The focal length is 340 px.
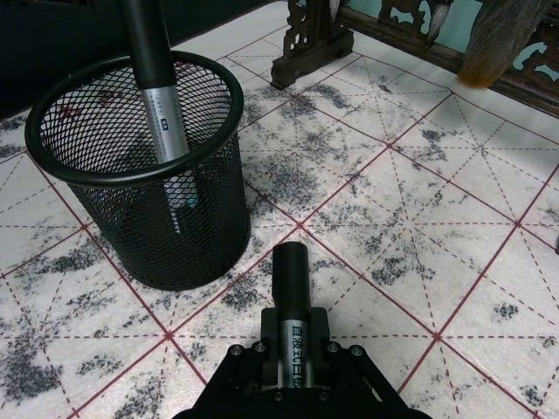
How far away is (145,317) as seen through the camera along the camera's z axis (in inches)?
7.27

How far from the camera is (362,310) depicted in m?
0.187

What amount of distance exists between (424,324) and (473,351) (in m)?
0.026

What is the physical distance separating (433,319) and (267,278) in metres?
0.093

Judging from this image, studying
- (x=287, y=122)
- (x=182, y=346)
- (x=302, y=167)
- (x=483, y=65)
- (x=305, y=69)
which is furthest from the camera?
(x=305, y=69)

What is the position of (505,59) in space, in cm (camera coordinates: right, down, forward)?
(12.7, -8.5, 19.2)

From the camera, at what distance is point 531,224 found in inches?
8.58

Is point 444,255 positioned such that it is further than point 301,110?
No

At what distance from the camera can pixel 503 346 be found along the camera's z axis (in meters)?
0.174

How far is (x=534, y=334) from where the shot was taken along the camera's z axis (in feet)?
0.582

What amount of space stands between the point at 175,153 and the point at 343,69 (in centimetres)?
23.3

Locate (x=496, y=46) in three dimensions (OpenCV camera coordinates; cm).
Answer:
(11.9, -9.0, 18.7)

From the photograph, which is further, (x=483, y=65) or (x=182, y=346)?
(x=483, y=65)

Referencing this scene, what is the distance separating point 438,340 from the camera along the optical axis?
177mm

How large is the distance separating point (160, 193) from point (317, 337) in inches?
3.52

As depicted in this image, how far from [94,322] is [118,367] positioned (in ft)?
0.098

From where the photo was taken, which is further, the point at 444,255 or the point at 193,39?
the point at 193,39

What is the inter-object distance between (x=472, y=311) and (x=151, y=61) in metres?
0.201

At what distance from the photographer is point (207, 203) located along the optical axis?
0.154 metres

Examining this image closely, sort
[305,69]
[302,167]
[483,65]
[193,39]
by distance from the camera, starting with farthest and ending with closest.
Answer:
[193,39] → [305,69] → [302,167] → [483,65]

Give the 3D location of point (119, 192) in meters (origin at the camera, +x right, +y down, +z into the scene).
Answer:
(-0.063, -0.007, 0.133)

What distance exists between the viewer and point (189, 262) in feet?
0.578

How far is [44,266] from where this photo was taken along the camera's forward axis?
0.663 feet
